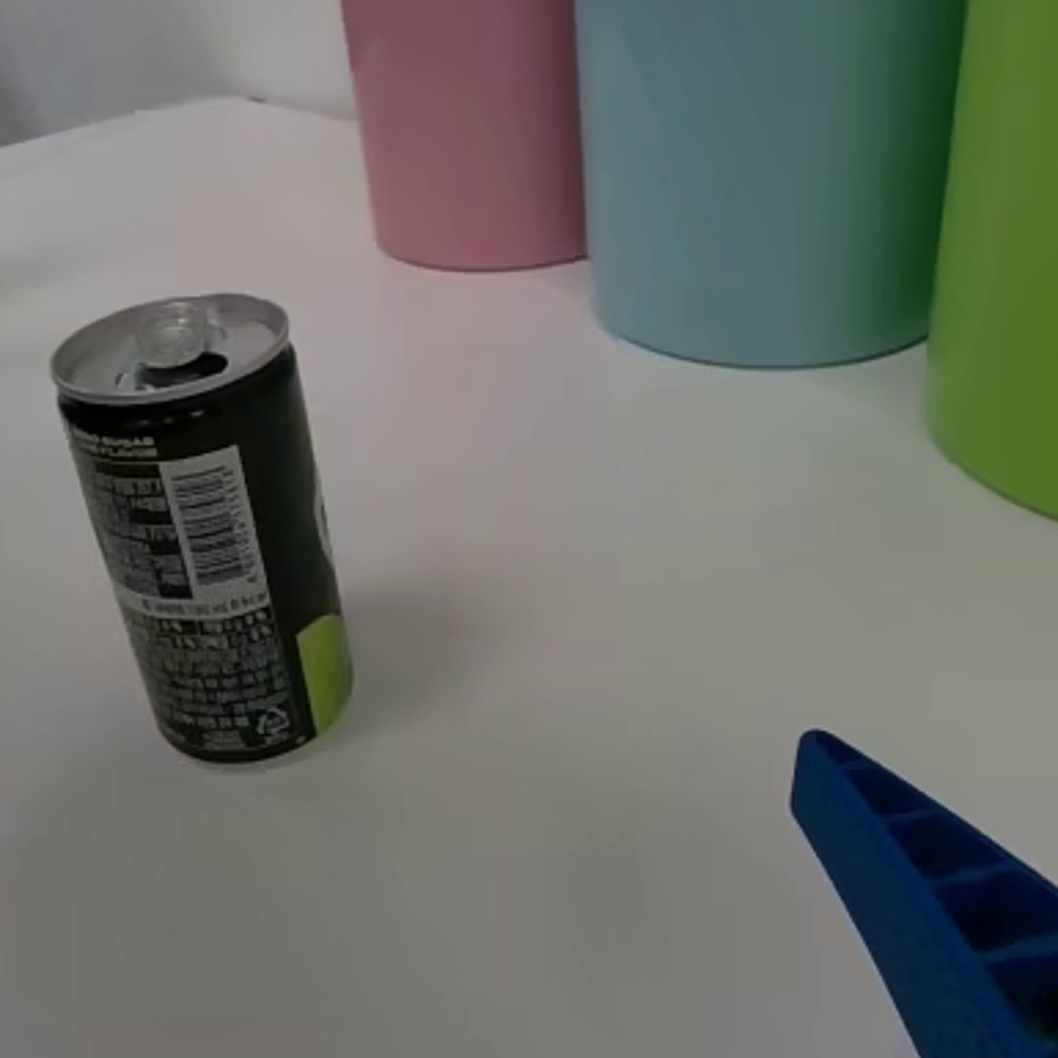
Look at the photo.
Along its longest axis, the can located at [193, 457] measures 4.3 in.
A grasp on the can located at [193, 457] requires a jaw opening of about 2.0 in.
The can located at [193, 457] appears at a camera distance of 8.6 in.
